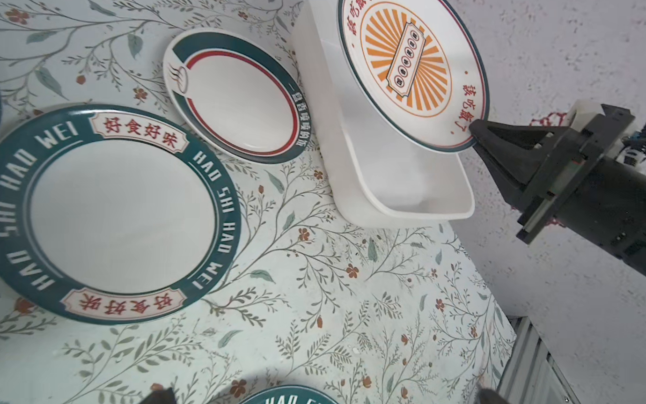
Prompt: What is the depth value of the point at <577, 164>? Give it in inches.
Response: 8.8

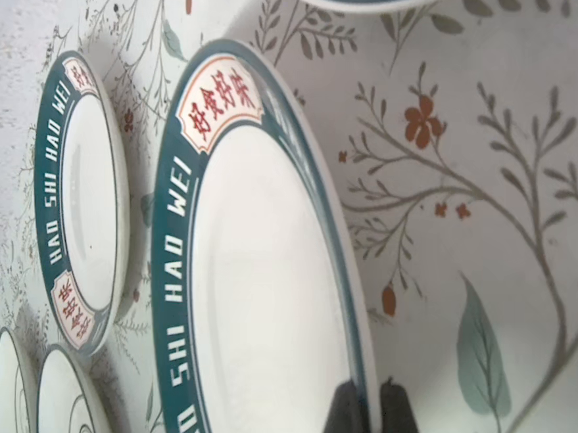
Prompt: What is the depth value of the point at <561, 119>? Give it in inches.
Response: 3.5

